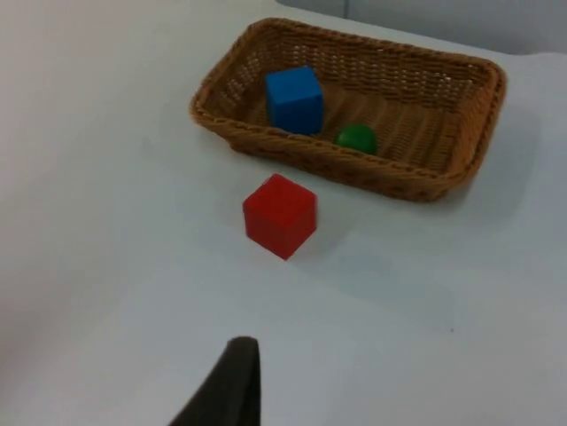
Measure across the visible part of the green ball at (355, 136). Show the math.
Physical size ≈ 3.6 cm
Edges: (340, 132), (376, 142)
Size in the image = √((376 - 340)² + (142 - 132)²) = 37 px
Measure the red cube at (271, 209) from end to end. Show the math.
Physical size ≈ 6.8 cm
Edges: (250, 195), (310, 234)
Size in the image = √((310 - 250)² + (234 - 195)²) = 72 px
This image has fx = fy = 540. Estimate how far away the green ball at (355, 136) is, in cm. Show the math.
Distance from the camera = focal length × physical size / size in the image = 540 × 3.6 / 37 = 52.5 cm
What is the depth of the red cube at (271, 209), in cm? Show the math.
Distance from the camera = focal length × physical size / size in the image = 540 × 6.8 / 72 = 51.0 cm
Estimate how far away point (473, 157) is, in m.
0.48
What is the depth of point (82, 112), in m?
0.65
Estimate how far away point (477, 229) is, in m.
0.50
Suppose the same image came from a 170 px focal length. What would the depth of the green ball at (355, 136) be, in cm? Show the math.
Distance from the camera = focal length × physical size / size in the image = 170 × 3.6 / 37 = 16.5 cm
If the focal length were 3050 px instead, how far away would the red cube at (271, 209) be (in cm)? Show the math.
Distance from the camera = focal length × physical size / size in the image = 3050 × 6.8 / 72 = 288.1 cm
